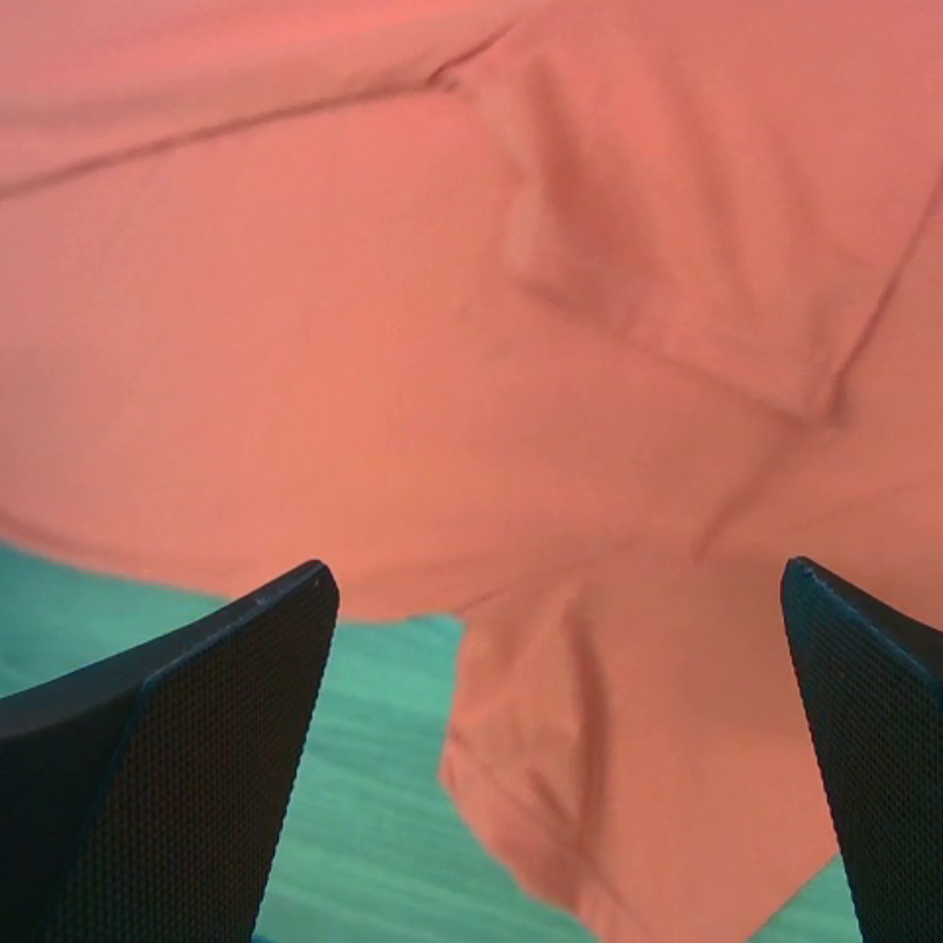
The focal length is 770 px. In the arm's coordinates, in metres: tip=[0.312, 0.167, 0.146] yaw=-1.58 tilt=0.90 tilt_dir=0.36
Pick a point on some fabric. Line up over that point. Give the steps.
Fabric: at (765, 283)
Spot straight below the gripper: (724, 514)
Error right in the picture ≈ 0.014 m
Error up in the picture ≈ 0.077 m
Picture right, in the arm's axes = (cos(yaw), sin(yaw)) = (cos(-1.58), sin(-1.58)) = (-0.009, -1.000)
Picture up, in the arm's axes = (-sin(yaw), cos(yaw)) = (1.000, -0.009)
Move = error right × picture right + error up × picture up = 0.014 × (-0.009, -1.000) + 0.077 × (1.000, -0.009) = (0.077, -0.015) m
Goal = tip + move = (0.312, 0.167) + (0.077, -0.015) = (0.389, 0.152) m
Distance to move = √(0.077² + (-0.015)²) = 0.078 m
Lined up before the move (within 0.02 m)? 0.078 ≥ 0.02, so no
